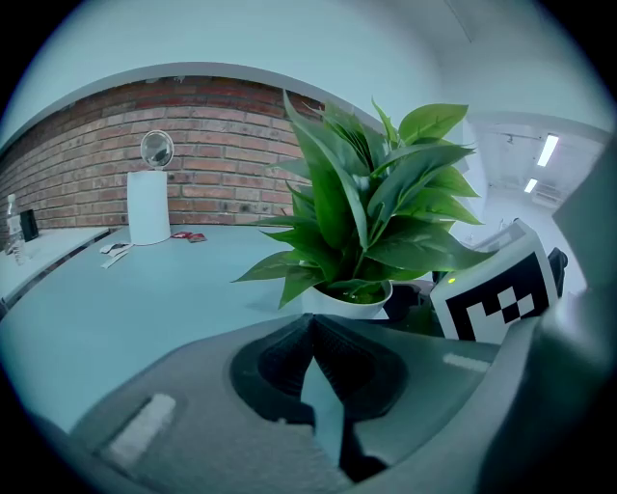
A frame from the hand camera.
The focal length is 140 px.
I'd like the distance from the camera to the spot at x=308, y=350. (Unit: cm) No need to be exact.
About 9 cm
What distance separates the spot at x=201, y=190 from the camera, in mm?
About 510 mm
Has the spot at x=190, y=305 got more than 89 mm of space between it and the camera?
Yes
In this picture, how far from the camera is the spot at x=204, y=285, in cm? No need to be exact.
About 22 cm
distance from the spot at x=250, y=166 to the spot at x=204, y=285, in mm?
About 540 mm
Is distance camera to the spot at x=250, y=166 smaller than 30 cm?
No
